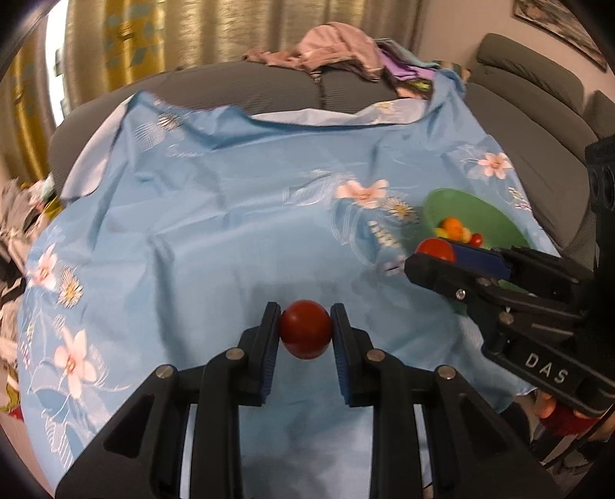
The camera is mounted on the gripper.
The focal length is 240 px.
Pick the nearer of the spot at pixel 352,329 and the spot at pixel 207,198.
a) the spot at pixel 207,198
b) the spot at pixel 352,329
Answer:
b
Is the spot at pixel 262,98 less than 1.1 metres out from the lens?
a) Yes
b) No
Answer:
a
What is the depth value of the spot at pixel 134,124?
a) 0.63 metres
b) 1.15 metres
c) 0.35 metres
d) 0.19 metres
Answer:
c
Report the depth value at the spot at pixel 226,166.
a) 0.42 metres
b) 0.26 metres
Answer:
a
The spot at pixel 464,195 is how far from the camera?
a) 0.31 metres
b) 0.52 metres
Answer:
a
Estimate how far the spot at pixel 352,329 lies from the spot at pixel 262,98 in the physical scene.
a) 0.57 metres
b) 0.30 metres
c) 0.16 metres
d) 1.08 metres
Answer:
a
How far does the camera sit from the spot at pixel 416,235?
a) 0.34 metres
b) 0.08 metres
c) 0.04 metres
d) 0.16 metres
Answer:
a
